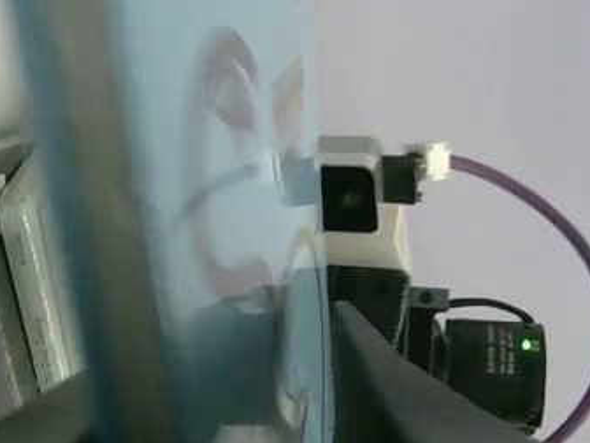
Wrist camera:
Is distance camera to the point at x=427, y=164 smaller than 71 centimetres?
Yep.
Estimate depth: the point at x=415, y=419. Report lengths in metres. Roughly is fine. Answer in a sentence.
The distance between the lens and the point at x=415, y=419 is 0.08 metres.
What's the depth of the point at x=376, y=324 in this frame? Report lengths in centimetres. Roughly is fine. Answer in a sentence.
From the lens, the point at x=376, y=324 is about 29 centimetres away.
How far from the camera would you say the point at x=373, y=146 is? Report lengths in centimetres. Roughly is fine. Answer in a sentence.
Along the camera's viewing axis, the point at x=373, y=146 is 31 centimetres out.
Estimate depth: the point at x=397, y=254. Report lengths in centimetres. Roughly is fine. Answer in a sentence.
The point at x=397, y=254 lies at roughly 32 centimetres from the camera.
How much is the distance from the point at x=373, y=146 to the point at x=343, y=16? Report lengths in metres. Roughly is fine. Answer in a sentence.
The estimated distance from the point at x=343, y=16 to the point at x=373, y=146 is 0.61 metres.
